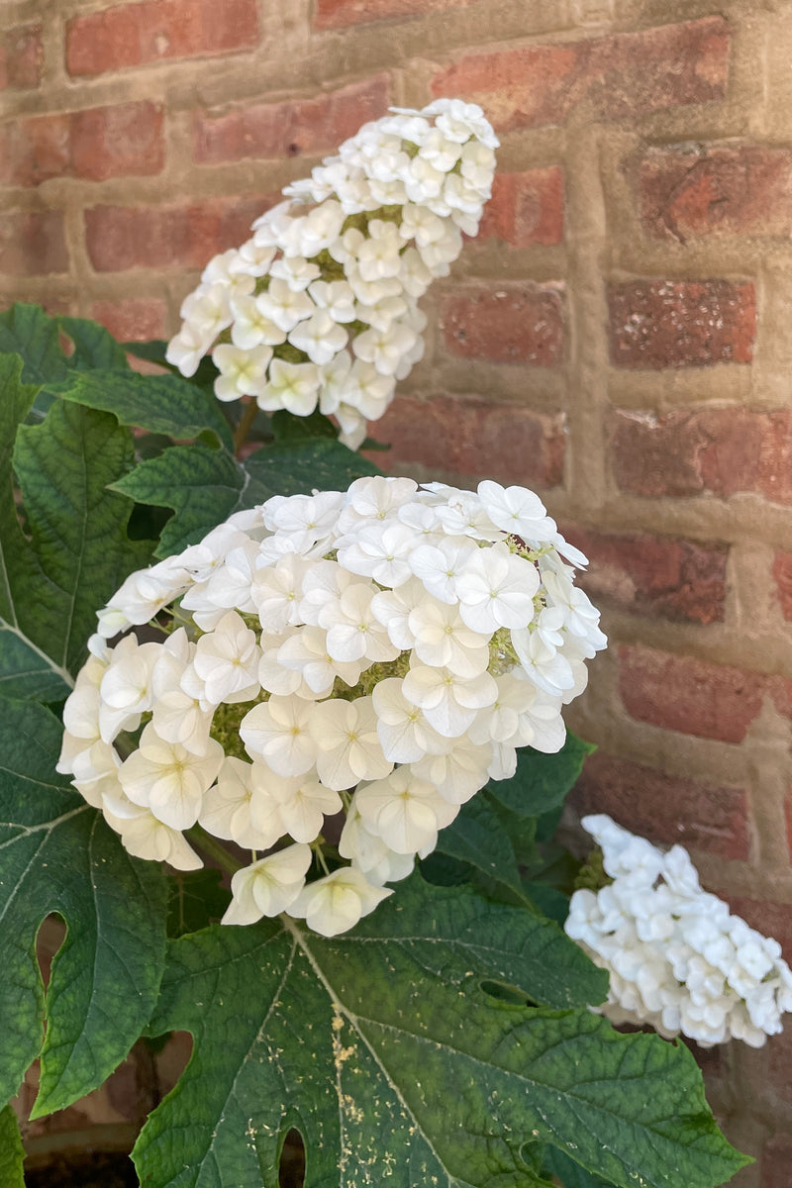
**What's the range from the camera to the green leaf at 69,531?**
Looking through the camera, the green leaf at 69,531 is about 696 mm away.

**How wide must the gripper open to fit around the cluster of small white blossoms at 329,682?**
The real-world width of the cluster of small white blossoms at 329,682 is close to 144 mm.

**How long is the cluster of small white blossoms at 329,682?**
Physically, the cluster of small white blossoms at 329,682 is about 202 mm in length.

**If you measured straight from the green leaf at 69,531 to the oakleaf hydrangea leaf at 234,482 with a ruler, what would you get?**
The oakleaf hydrangea leaf at 234,482 lies at a distance from the green leaf at 69,531 of about 82 mm.

